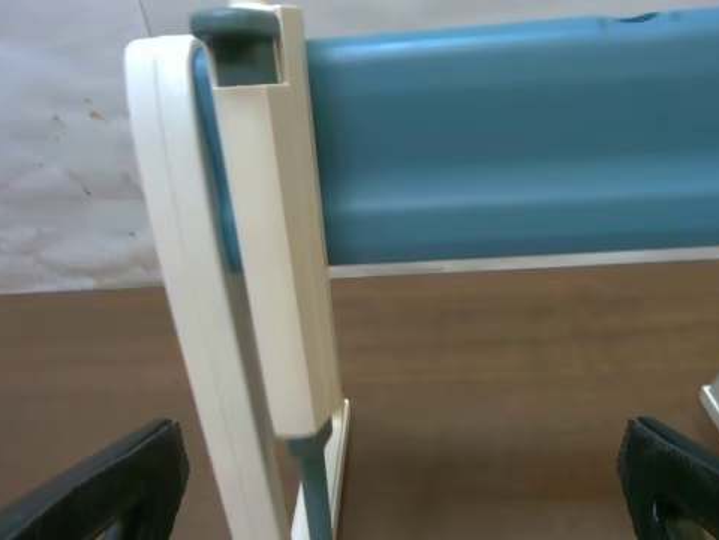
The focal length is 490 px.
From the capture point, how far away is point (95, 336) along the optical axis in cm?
51.1

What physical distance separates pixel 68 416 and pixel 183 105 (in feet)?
1.218

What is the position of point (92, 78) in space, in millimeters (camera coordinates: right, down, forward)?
(-229, -165, 443)

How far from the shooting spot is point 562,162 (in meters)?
0.151

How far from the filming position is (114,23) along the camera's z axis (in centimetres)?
41.8

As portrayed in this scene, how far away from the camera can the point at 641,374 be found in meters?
0.369

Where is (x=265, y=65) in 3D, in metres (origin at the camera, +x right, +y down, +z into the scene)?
(-0.024, -0.053, 0.129)

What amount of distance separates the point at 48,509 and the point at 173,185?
0.369ft

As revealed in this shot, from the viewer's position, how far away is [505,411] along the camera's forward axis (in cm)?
36.1

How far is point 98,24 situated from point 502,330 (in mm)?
427

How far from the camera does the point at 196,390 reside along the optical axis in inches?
7.35

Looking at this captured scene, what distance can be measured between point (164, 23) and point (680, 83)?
0.403 m

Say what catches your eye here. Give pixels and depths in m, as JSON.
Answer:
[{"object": "blue bar", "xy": [584, 137], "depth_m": 0.146}]

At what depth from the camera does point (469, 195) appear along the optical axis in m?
0.159

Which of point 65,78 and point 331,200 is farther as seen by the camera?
point 65,78

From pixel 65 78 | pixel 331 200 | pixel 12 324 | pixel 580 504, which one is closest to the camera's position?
pixel 331 200

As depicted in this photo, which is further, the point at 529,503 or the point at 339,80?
the point at 529,503

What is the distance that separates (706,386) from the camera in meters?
0.335
